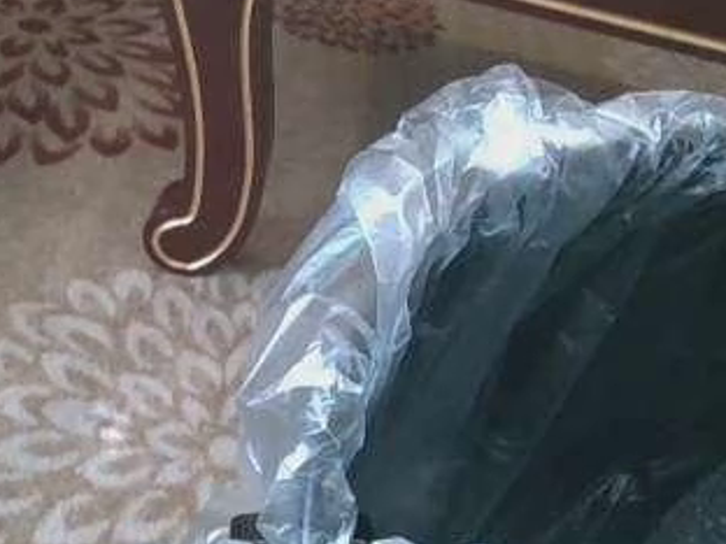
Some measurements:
(1) Range to point 287,133?
[1] 227.6 centimetres
[2] 104.1 centimetres
Solution: 2
(2) How far are point 15,238 and point 617,22 from each other?
[1] 24.3 centimetres
[2] 52.2 centimetres
Solution: 2
(3) Would point 101,512 be farther from the viewpoint than point 487,47?
[1] Yes
[2] No
Solution: 2
